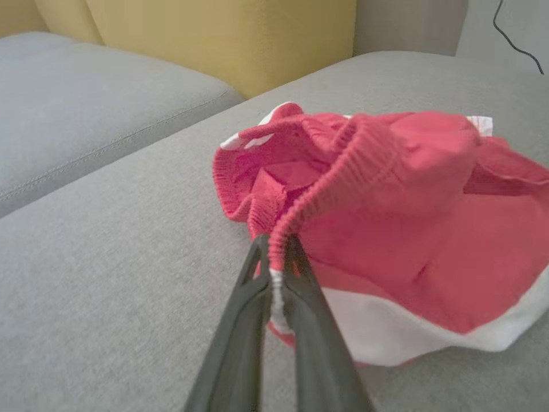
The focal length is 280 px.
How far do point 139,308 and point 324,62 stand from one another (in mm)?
669

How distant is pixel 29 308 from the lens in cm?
18.4

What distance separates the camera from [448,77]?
0.41 m

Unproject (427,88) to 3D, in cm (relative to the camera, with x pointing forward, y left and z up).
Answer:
(38.3, -20.9, 16.1)

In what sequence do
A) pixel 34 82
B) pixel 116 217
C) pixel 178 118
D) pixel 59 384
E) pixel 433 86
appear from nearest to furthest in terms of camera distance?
pixel 59 384, pixel 116 217, pixel 433 86, pixel 178 118, pixel 34 82

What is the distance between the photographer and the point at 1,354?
0.529ft

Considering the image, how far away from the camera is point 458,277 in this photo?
0.16 m

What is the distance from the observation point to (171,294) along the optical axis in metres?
0.18

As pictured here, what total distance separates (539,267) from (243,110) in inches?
14.11

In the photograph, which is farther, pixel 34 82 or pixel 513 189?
pixel 34 82

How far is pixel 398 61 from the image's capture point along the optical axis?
0.50m

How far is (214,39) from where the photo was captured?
2.111 feet

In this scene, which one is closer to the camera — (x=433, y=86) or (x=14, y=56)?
(x=433, y=86)

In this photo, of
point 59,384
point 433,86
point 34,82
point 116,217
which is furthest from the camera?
point 34,82

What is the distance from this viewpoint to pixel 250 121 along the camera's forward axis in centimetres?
36.3

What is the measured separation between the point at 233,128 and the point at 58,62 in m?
0.86

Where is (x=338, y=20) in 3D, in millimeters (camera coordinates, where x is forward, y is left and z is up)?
(638, -144, 419)

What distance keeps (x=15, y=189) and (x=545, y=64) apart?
1.14 meters

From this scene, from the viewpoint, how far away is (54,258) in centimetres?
21.7

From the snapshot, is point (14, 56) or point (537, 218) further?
point (14, 56)

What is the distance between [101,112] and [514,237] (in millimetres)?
609

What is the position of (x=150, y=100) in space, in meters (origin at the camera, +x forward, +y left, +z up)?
(0.541, 0.239, 0.203)

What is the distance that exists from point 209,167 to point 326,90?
232mm
